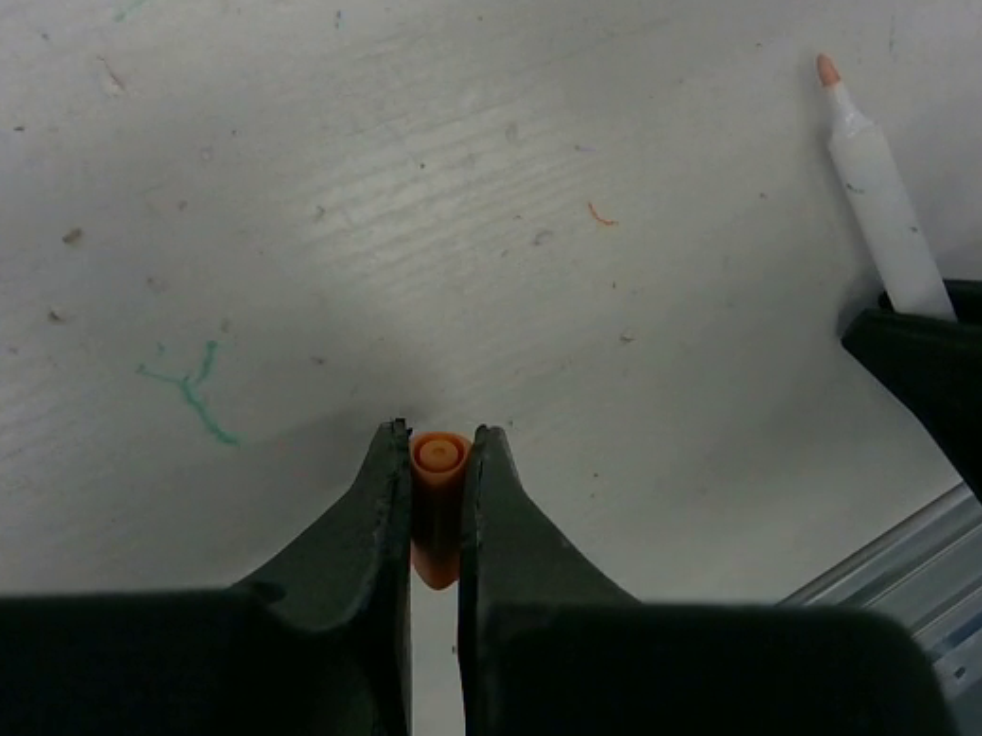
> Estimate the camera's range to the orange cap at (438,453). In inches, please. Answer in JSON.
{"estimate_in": 4.9}
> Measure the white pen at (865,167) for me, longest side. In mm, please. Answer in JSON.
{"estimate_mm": 74}
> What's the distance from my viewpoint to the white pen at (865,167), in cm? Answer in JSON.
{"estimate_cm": 18.7}
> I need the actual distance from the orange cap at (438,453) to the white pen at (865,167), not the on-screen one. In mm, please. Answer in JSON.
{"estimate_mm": 136}
